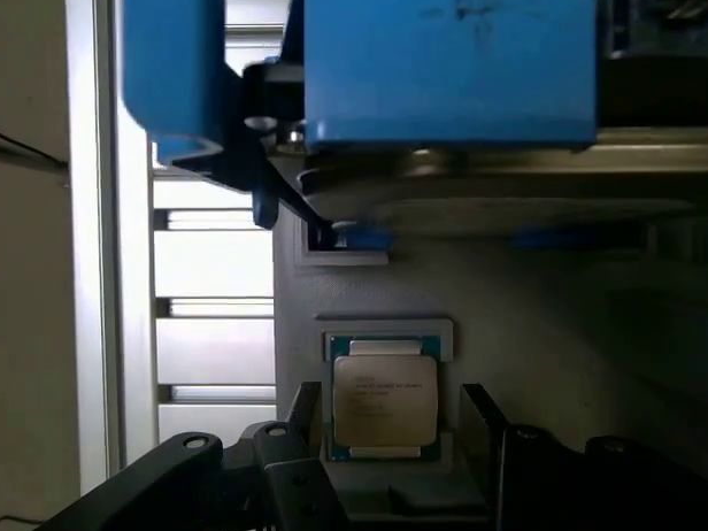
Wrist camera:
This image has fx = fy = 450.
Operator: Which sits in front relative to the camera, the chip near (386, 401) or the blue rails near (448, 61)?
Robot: The blue rails
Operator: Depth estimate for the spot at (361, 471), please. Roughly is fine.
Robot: 19 centimetres
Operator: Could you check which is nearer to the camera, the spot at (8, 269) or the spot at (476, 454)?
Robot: The spot at (476, 454)
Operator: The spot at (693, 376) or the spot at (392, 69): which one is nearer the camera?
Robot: The spot at (392, 69)
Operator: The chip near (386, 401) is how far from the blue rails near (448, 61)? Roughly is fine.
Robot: 16 centimetres
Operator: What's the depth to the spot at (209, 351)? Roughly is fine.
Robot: 20 centimetres
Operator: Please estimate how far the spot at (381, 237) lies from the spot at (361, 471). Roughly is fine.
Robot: 10 centimetres
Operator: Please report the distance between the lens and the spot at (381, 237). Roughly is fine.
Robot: 18 centimetres
